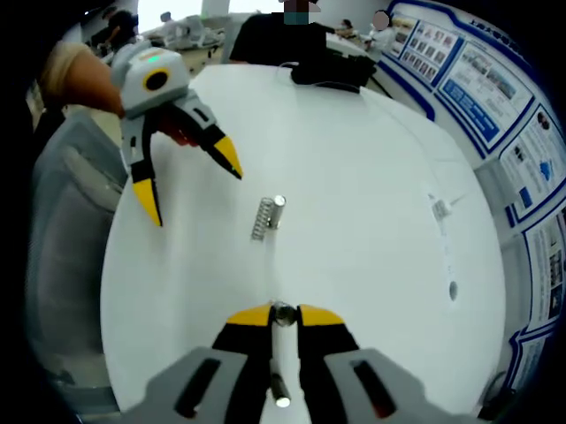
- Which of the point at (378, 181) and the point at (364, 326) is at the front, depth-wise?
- the point at (364, 326)
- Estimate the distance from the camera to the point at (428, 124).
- roughly 551 mm
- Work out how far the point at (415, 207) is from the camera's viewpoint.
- roughly 297 mm
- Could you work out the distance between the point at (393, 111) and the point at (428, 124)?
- roughly 261 mm
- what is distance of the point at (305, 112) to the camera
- roughly 352 mm
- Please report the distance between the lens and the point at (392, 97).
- roughly 2301 mm
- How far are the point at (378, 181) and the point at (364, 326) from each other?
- roughly 239 mm
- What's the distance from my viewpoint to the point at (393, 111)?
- roughly 480 mm
